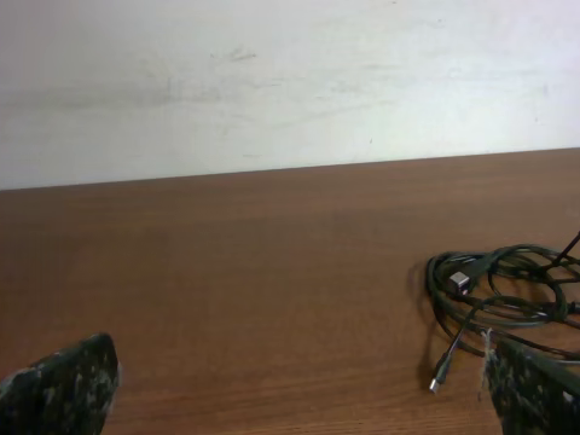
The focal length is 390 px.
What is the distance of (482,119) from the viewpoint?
59.6 centimetres

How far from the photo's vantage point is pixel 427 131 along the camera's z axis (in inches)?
23.77

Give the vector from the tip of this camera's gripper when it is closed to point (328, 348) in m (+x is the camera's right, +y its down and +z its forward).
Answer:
(0.026, 0.070, 0.215)

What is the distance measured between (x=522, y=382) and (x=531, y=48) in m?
0.621

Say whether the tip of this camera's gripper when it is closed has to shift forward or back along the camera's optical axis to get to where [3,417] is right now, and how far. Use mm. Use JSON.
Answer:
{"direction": "back", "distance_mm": 33}

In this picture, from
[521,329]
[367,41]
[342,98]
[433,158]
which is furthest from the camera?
[433,158]

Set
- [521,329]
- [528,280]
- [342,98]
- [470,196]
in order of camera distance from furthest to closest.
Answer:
[342,98] > [470,196] > [528,280] > [521,329]

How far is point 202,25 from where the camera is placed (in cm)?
52.7

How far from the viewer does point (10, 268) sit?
443 millimetres

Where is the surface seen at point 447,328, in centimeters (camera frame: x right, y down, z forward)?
(13.1, 9.2, 31.7)

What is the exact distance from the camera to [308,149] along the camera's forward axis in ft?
2.017

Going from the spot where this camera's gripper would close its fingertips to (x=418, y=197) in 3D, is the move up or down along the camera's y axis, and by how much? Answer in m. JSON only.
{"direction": "up", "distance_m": 0.060}

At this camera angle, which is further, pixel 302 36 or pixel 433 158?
pixel 433 158

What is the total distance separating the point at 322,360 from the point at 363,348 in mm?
34

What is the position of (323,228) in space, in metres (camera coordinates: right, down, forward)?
(0.040, 0.014, 0.465)

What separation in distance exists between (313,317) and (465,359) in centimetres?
12.6

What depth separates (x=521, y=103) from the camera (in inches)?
23.04

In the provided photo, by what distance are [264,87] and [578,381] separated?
21.71 inches

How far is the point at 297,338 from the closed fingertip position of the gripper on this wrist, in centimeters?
23.5

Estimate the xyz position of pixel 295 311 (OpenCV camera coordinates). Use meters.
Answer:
(0.005, 0.083, 0.349)

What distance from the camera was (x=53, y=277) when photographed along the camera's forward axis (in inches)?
16.64

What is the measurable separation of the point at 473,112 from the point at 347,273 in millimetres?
373

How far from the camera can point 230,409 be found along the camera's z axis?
27.3 centimetres

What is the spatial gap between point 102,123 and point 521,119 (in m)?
0.641

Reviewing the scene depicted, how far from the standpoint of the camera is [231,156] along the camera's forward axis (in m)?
0.618

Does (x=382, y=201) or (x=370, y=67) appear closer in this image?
(x=382, y=201)
